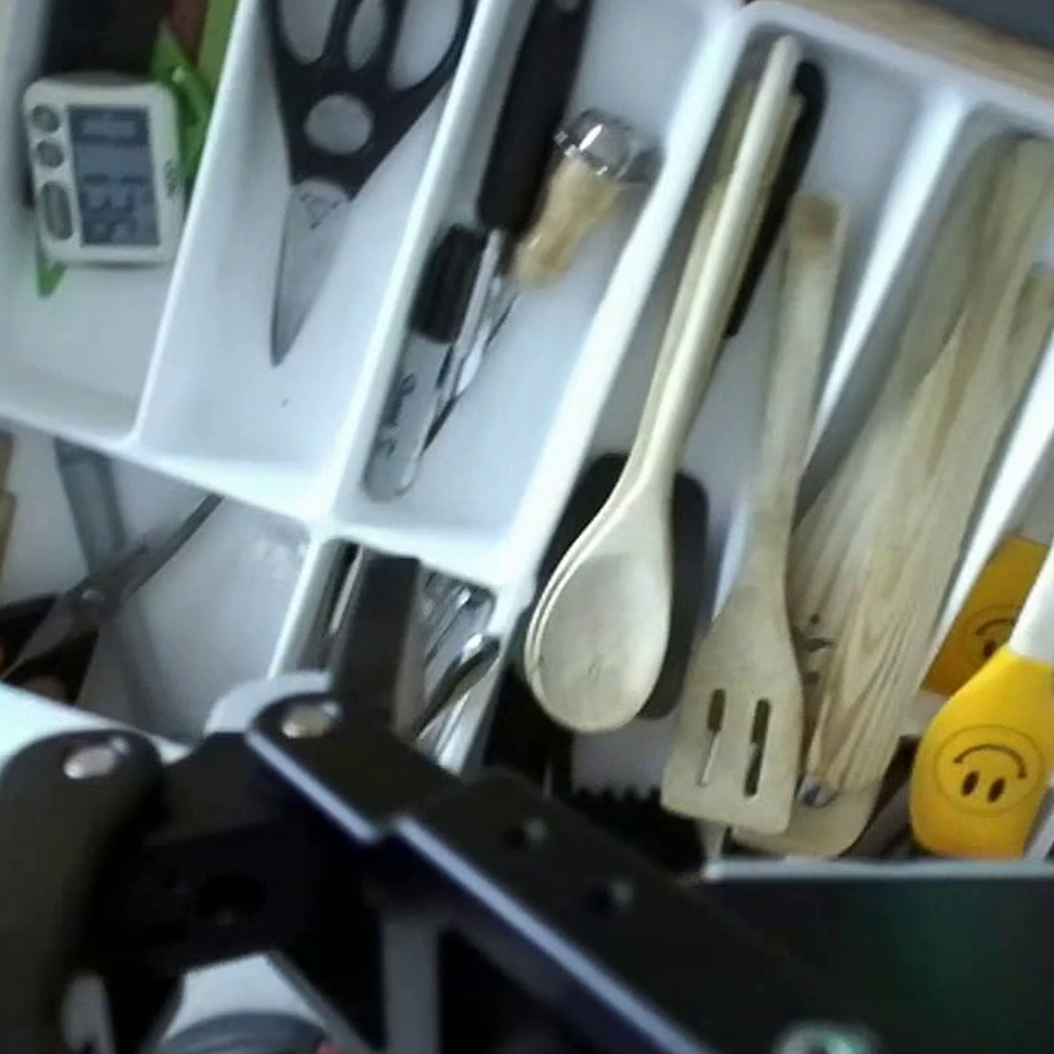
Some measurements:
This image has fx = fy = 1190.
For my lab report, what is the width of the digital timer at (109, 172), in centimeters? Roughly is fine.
Roughly 6 centimeters

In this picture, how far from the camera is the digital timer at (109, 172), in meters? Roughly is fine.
Roughly 0.52 meters

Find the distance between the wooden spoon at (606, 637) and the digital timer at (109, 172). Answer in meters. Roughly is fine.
Roughly 0.30 meters

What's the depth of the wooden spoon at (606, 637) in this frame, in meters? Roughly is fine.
Roughly 0.52 meters

